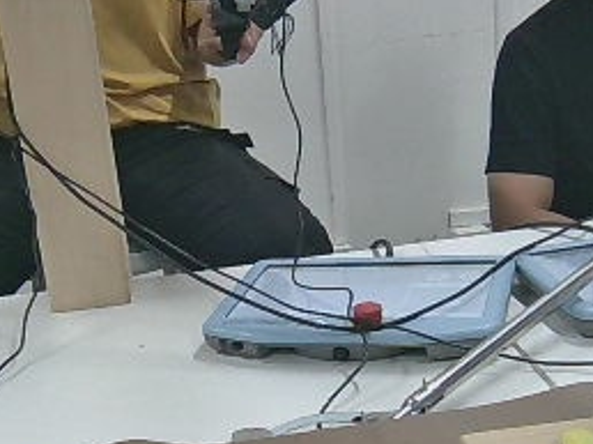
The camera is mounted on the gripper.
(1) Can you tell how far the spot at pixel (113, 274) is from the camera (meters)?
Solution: 1.228
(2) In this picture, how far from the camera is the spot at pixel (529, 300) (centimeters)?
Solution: 111.3
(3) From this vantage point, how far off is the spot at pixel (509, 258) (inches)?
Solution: 45.5
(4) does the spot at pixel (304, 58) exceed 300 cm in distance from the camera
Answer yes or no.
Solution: no
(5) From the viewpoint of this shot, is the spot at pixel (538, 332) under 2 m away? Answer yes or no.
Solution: yes
